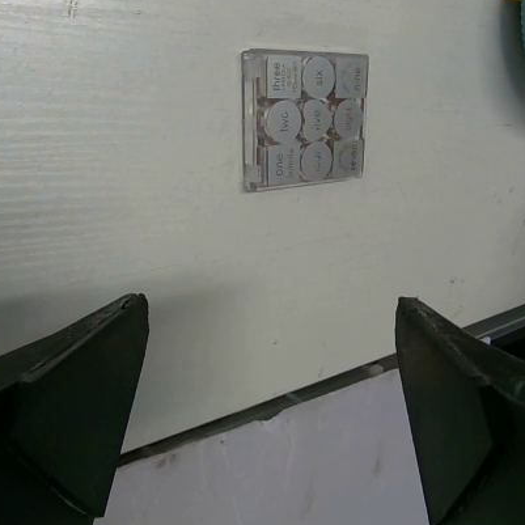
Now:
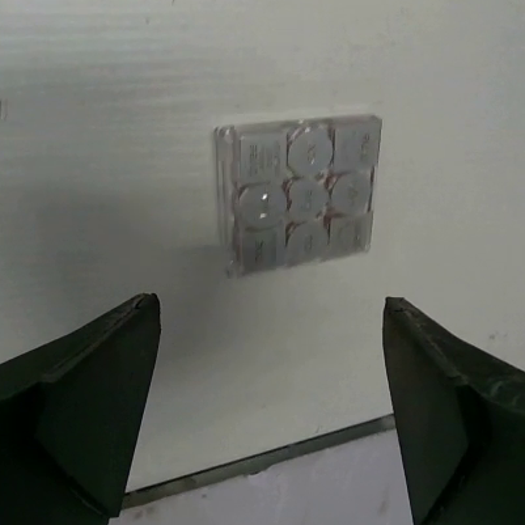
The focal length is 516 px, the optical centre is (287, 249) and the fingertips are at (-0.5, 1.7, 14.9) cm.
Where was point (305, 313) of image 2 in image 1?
[312, 238]
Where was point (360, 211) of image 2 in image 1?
[354, 137]
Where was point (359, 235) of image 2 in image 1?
[355, 159]
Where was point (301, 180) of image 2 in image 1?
[312, 101]
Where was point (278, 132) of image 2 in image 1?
[295, 55]
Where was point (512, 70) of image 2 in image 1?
[449, 34]
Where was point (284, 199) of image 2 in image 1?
[299, 117]
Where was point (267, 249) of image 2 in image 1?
[286, 163]
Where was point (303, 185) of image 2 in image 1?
[313, 106]
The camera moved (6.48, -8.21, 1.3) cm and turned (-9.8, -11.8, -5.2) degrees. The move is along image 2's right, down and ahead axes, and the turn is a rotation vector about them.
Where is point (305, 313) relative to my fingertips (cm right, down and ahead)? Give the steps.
In image 1: (312, 238)
Lens distortion: small
With the camera's turn undone = (312, 238) rotated by (9.8, 11.8, 5.2) degrees = (428, 154)
Disparity in y = 154 - 313 = -159 px
Pixels from centre = 154 - 249 = -95 px
Depth = (focal length · move down - pixels from centre · move ahead) / disparity = (516 · (-8.21) - (-95) · 1.3) / (-159) = (-4236.36 - (-123.5)) / (-159) = -4112.86 / (-159) = 25.9 cm
Right of the camera = (x - centre x) · depth / focal length = (305 - 287) · 25.9 / 516 = 0.9 cm
Down from the camera = (y - centre y) · depth / focal length = (313 - 249) · 25.9 / 516 = 3.2 cm
From the fingertips = (right, down, depth) - fingertips = (0.9, 3.2, 25.9) - (-0.5, 1.7, 14.9) = (1.4, 1.5, 11.0) cm
Would the fingertips close on that exact spot? no
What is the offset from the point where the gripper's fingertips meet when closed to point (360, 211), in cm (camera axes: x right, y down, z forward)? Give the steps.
In image 1: (354, 137)
Lens distortion: small
With the camera's turn undone = (354, 137) rotated by (9.8, 11.8, 5.2) degrees = (489, 43)
Disparity in y = 43 - 211 = -168 px
Pixels from centre = 43 - 249 = -206 px
Depth = (focal length · move down - pixels from centre · move ahead) / disparity = (516 · (-8.21) - (-206) · 1.3) / (-168) = (-4236.36 - (-267.8)) / (-168) = -3968.56 / (-168) = 23.6 cm
Right of the camera = (x - centre x) · depth / focal length = (360 - 287) · 23.6 / 516 = 3.3 cm
Down from the camera = (y - centre y) · depth / focal length = (211 - 249) · 23.6 / 516 = -1.7 cm
From the fingertips = (right, down, depth) - fingertips = (3.3, -1.7, 23.6) - (-0.5, 1.7, 14.9) = (3.8, -3.4, 8.7) cm
Would the fingertips close on that exact spot? no
